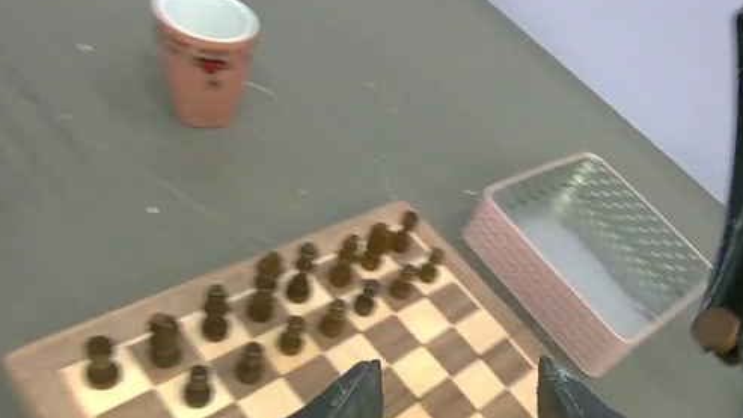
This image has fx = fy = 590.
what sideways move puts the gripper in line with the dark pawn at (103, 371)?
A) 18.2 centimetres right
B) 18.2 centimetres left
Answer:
B) 18.2 centimetres left
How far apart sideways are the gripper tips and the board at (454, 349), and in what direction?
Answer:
0.2 centimetres left
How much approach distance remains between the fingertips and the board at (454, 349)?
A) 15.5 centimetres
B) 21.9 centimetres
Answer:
A) 15.5 centimetres
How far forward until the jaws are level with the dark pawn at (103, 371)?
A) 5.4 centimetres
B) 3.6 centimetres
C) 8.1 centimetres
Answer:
C) 8.1 centimetres
